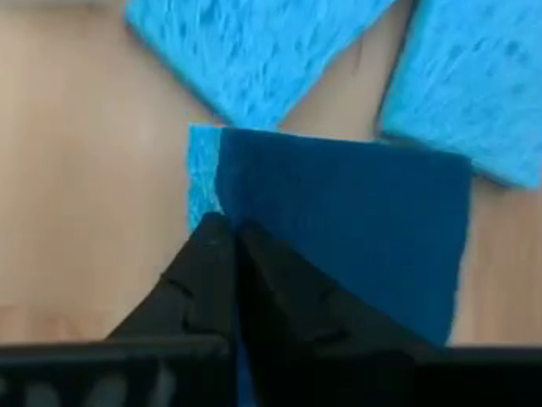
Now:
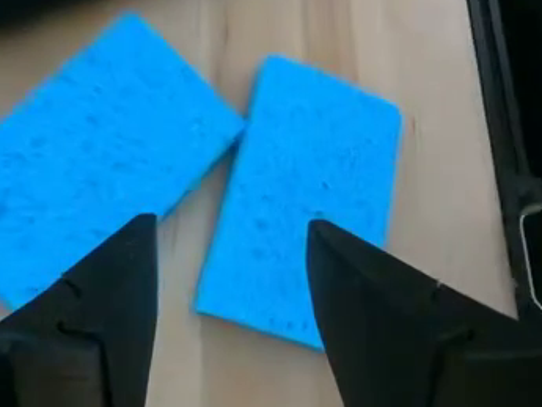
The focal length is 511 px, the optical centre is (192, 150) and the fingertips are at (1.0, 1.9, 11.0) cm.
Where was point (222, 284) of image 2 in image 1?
[413, 106]
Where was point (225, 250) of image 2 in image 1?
[417, 72]
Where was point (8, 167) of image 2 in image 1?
out of view
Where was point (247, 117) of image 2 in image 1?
out of view
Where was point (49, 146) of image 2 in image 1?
out of view
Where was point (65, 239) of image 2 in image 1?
[269, 51]
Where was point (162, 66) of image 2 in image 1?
out of view
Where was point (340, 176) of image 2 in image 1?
[537, 9]
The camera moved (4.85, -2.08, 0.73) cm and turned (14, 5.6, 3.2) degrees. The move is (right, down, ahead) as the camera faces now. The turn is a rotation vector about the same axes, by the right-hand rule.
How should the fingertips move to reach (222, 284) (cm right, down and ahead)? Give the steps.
Same point in image 1: (413, 106)
Lens distortion: small
Corrected for the turn = (413, 106) rotated by (-14, -5.6, -3.2) degrees = (358, 220)
Parallax in x = 358 - 222 = 136 px
Pixels from centre = 358 - 192 = 166 px
Depth = (focal length · move right - pixels from centre · move ahead) / parallax = (511 · 4.85 - 166 · 0.73) / 136 = (2478.35 - 121.18) / 136 = 2357.17 / 136 = 17.3 cm
Right of the camera = (x - centre x) · depth / focal length = (222 - 192) · 17.3 / 511 = 1.0 cm
Down from the camera = (y - centre y) · depth / focal length = (284 - 150) · 17.3 / 511 = 4.5 cm
From the fingertips = (right, down, depth) - fingertips = (1.0, 4.5, 17.3) - (1.0, 1.9, 11.0) = (0.0, 2.6, 6.3) cm
Between the fingers? no
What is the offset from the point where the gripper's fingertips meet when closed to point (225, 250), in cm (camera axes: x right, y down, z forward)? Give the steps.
Same point in image 1: (417, 72)
Lens distortion: small
Corrected for the turn = (417, 72) rotated by (-14, -5.6, -3.2) degrees = (357, 188)
Parallax in x = 357 - 225 = 132 px
Pixels from centre = 357 - 192 = 165 px
Depth = (focal length · move right - pixels from centre · move ahead) / parallax = (511 · 4.85 - 165 · 0.73) / 132 = (2478.35 - 120.45) / 132 = 2357.9 / 132 = 17.9 cm
Right of the camera = (x - centre x) · depth / focal length = (225 - 192) · 17.9 / 511 = 1.2 cm
Down from the camera = (y - centre y) · depth / focal length = (250 - 150) · 17.9 / 511 = 3.5 cm
From the fingertips = (right, down, depth) - fingertips = (1.2, 3.5, 17.9) - (1.0, 1.9, 11.0) = (0.2, 1.6, 6.9) cm
Between the fingers? no
